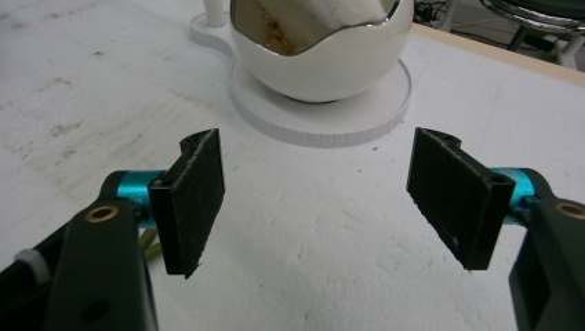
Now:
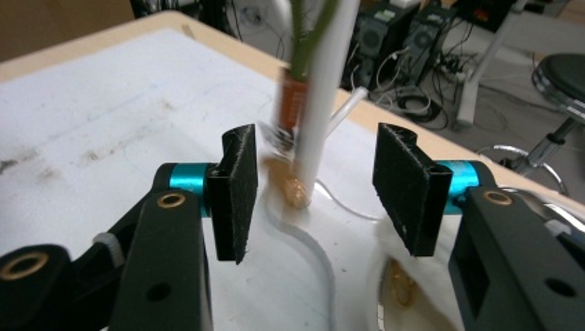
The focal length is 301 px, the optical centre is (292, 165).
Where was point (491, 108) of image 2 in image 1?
hidden
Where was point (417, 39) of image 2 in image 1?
out of view
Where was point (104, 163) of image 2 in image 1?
[64, 18]
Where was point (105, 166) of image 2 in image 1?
[66, 20]
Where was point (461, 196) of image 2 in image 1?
on the gripper
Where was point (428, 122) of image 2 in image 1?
hidden
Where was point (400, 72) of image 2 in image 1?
hidden
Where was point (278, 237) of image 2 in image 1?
[199, 48]
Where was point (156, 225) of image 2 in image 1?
on the gripper
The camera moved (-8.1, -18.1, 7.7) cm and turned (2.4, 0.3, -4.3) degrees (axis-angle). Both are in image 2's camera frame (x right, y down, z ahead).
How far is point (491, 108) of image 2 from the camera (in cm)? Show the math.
Same point in image 1: hidden, so can't triangulate
Estimated depth ≈ 161.2 cm
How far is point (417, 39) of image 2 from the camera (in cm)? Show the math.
Same point in image 1: out of view, so can't triangulate
Estimated depth ≈ 146.0 cm
